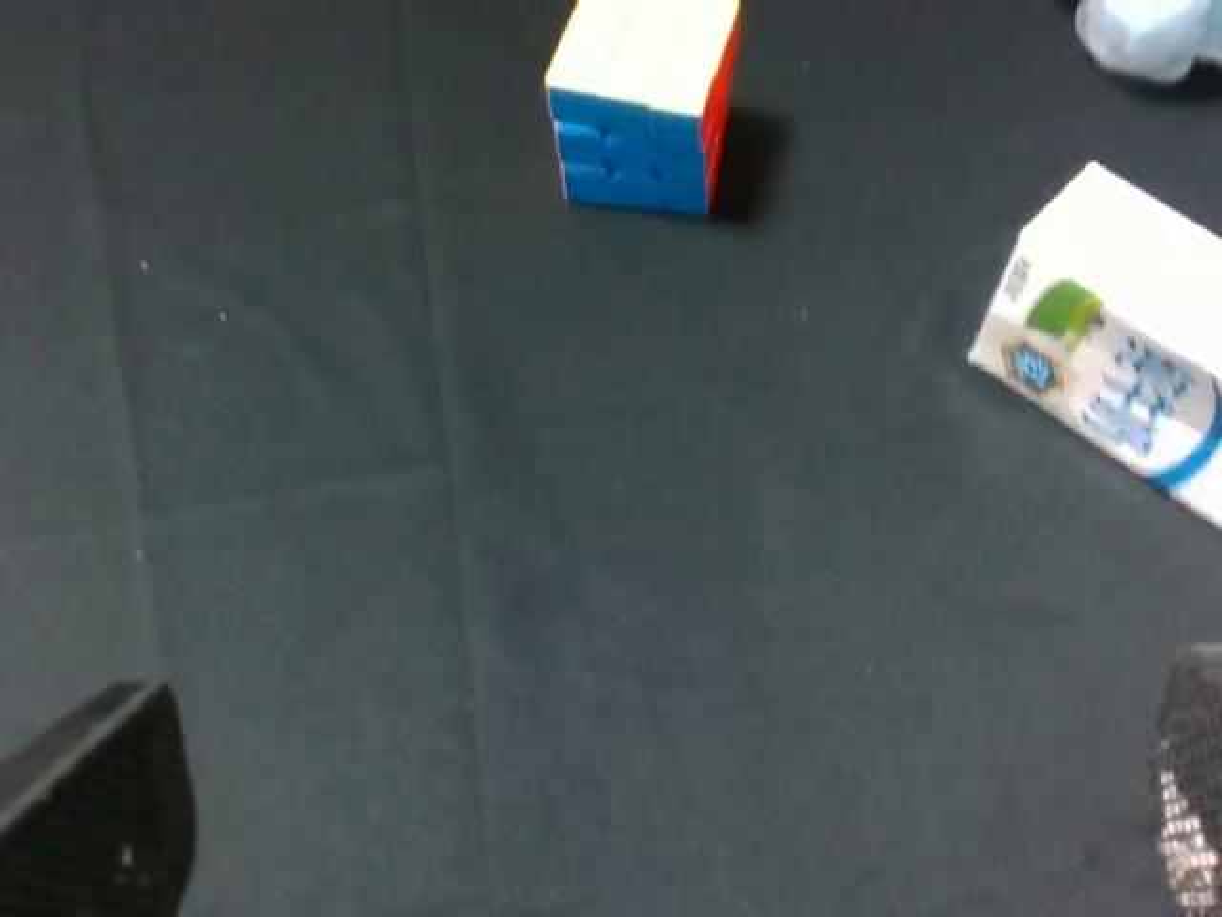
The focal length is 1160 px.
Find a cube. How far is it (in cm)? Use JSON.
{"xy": [644, 106], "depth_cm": 39.7}
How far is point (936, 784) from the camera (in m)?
0.331
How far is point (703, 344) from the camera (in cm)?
40.7
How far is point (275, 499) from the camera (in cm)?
38.3
